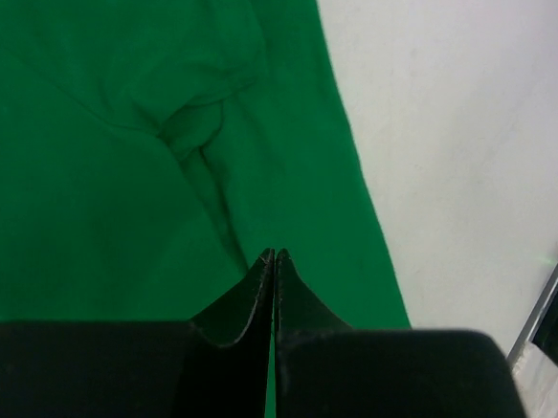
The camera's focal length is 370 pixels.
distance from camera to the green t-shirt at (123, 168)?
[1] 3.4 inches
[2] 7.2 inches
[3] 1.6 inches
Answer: 2
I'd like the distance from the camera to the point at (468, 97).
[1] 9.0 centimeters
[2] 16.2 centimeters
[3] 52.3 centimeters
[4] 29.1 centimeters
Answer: 4
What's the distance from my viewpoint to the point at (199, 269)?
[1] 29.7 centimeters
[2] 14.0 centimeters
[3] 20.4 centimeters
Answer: 3
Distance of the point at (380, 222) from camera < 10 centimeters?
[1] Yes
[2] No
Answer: 2
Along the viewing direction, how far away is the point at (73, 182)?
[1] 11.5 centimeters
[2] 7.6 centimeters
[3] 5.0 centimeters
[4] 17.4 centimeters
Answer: 4
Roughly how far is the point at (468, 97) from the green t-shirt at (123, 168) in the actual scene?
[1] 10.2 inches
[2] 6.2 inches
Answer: 1
